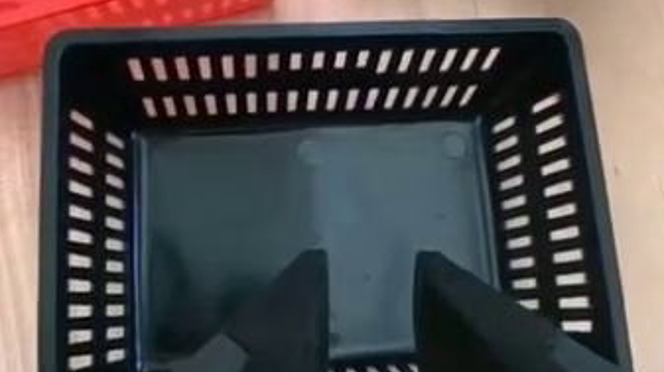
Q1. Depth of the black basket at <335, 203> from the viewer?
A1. 0.230 metres

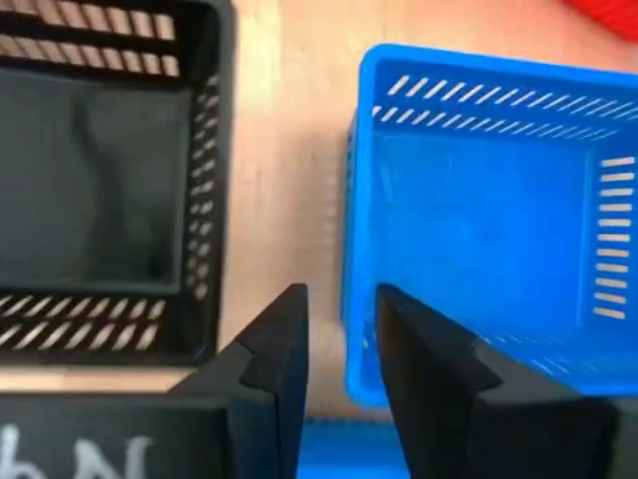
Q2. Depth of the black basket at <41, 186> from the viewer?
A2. 0.157 metres

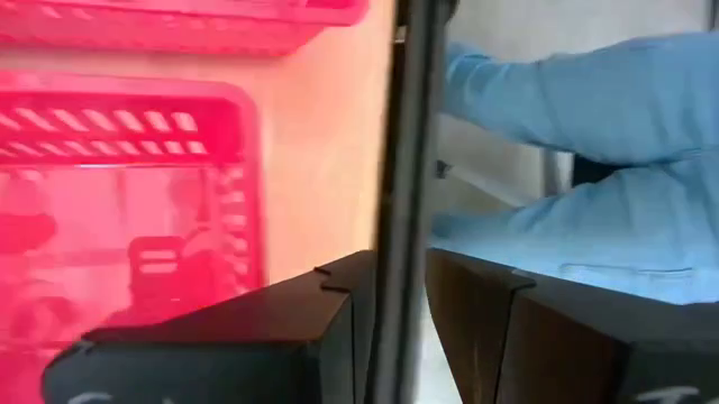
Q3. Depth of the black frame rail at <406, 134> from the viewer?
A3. 0.184 metres

